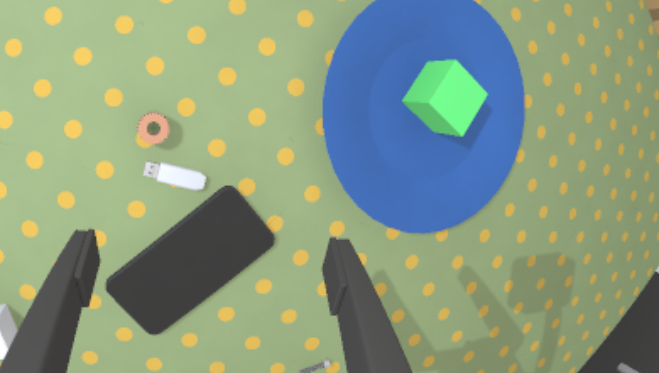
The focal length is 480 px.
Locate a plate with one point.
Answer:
[392,137]

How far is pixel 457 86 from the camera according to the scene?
39.8 cm

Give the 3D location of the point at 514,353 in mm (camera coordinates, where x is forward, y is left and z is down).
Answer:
(575, -249, 219)

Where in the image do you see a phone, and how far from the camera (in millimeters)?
(190, 260), 386 millimeters

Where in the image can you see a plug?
[174, 176]

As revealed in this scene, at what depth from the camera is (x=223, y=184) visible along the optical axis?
0.392 m

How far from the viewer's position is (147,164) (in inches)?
14.15

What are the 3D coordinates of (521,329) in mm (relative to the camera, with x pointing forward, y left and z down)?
(569, -252, 186)

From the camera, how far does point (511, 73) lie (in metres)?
0.465

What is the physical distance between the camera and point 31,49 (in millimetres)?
311

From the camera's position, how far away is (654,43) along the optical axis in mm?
589

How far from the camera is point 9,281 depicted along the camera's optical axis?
1.112 feet

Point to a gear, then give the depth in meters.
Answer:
[147,134], 0.344 meters

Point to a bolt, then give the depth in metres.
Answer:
(316, 367), 0.457 metres

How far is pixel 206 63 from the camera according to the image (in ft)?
1.202
